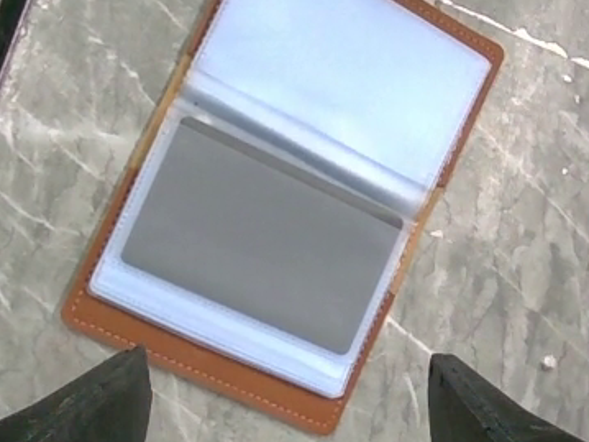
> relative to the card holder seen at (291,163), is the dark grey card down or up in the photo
Down.
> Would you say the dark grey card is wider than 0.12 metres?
No.
